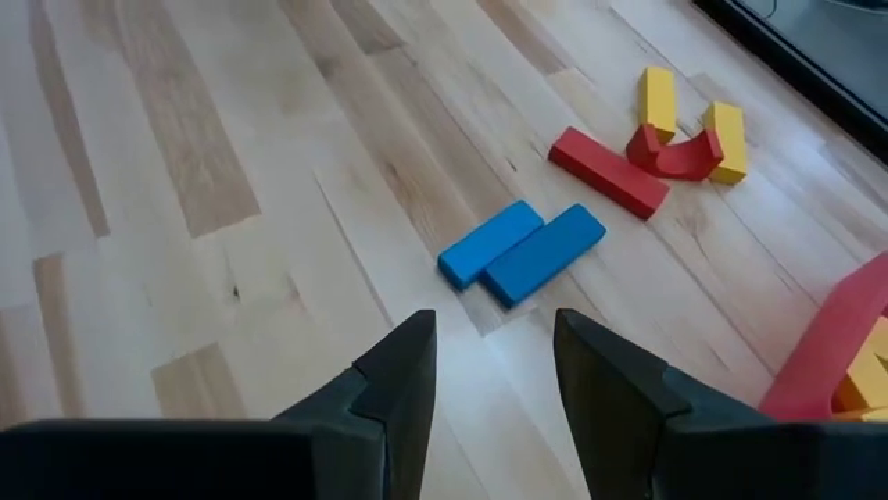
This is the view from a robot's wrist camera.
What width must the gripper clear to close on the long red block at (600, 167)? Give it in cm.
approximately 3.1 centimeters

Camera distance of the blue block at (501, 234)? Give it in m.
approximately 0.302 meters

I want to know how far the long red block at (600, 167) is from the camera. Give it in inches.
approximately 13.4 inches

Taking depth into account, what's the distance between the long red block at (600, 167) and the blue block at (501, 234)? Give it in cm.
approximately 10.1 centimeters

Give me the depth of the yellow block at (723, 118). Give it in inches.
approximately 14.9 inches

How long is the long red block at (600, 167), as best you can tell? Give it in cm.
approximately 8.8 centimeters

